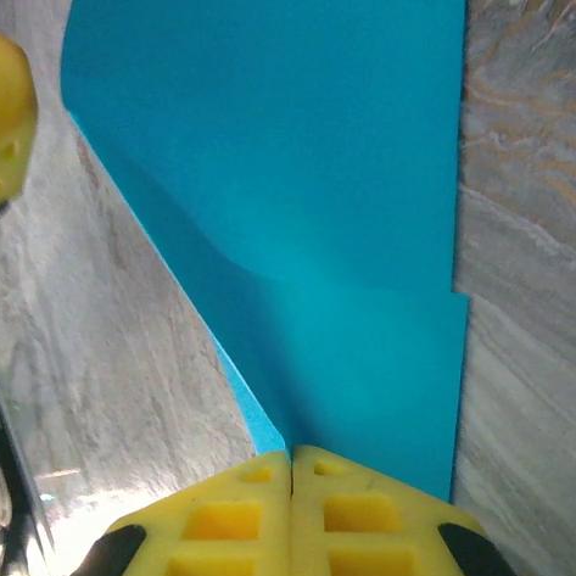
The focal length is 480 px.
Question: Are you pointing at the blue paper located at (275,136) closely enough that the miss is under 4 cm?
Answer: No

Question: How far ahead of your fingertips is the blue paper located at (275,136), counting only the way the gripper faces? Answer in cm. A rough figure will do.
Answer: 7

